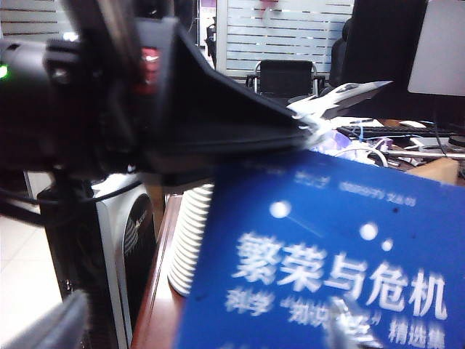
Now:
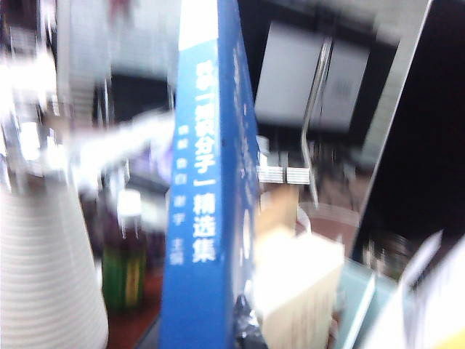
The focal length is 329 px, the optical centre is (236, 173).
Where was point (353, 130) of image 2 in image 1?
out of view
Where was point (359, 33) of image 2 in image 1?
out of view
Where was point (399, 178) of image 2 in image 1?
out of view
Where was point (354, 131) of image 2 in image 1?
out of view
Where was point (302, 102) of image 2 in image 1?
out of view
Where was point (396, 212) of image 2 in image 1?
out of view
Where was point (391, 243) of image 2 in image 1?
out of view
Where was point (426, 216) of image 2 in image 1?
out of view
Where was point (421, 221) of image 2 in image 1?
out of view
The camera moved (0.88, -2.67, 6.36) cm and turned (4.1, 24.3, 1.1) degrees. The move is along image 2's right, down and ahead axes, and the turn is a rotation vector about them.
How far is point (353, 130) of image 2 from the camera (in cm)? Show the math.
Same point in image 1: out of view, so can't triangulate
Estimated depth ≈ 118.9 cm
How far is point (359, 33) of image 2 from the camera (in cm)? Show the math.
Same point in image 1: out of view, so can't triangulate
Estimated depth ≈ 106.6 cm
